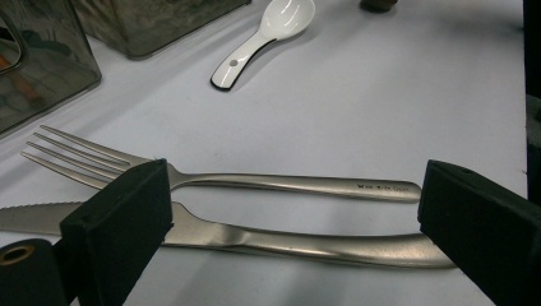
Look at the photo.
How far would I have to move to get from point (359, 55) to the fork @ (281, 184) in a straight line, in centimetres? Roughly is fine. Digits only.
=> 16
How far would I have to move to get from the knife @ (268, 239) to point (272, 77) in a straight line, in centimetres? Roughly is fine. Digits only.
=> 13
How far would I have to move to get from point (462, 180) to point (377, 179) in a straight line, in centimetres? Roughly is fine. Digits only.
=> 9
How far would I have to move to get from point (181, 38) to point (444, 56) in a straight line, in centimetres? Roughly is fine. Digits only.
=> 24
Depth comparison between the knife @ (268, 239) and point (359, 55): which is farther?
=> point (359, 55)
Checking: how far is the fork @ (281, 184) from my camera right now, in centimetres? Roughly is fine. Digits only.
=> 15
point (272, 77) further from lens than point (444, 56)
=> No.
